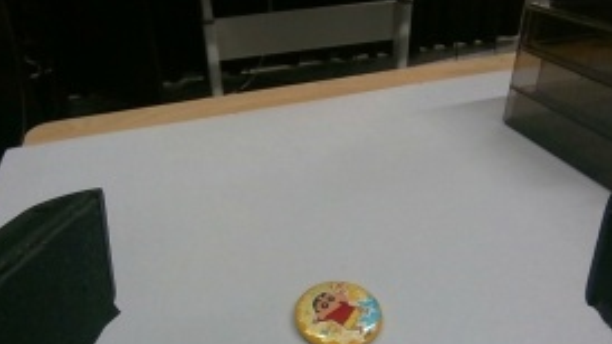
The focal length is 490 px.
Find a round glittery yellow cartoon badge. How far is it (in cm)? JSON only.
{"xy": [338, 313], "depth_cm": 24.4}
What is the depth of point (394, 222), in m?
0.316
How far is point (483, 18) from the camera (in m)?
2.538
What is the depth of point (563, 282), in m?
0.265
